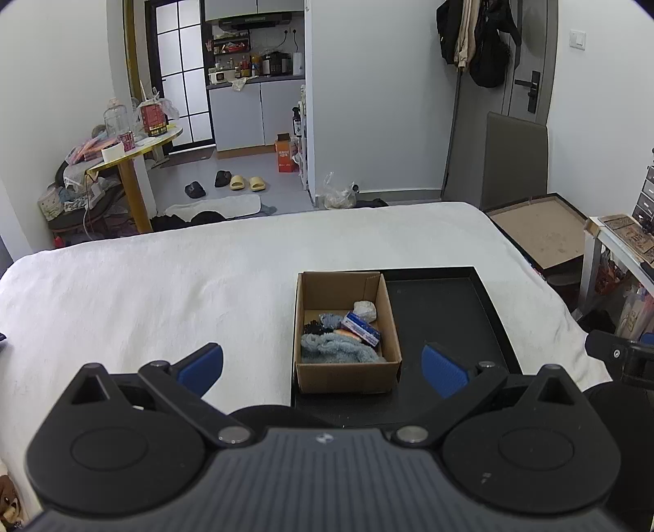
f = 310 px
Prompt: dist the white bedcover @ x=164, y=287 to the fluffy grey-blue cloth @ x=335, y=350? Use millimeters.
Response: 482 mm

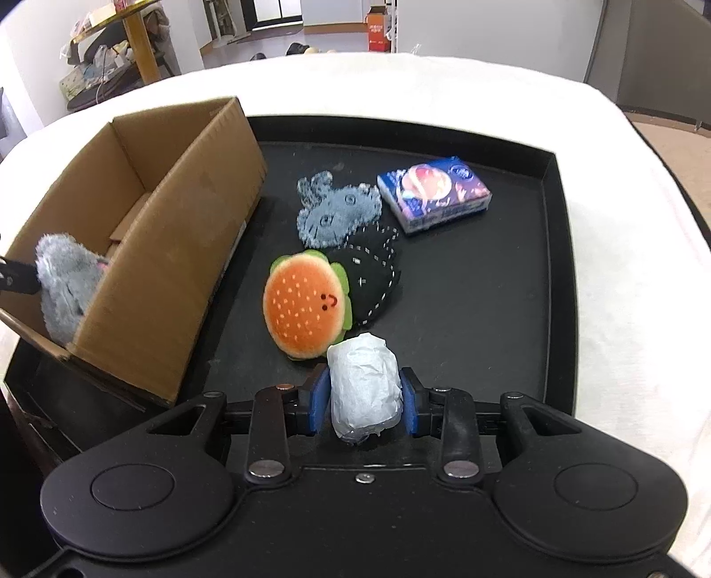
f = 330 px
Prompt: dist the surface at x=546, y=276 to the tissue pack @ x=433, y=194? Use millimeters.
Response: 100 mm

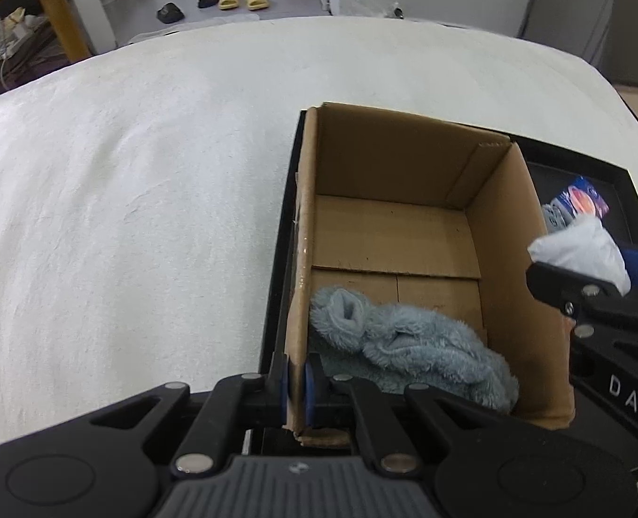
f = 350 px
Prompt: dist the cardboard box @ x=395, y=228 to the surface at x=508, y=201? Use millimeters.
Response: 93 mm

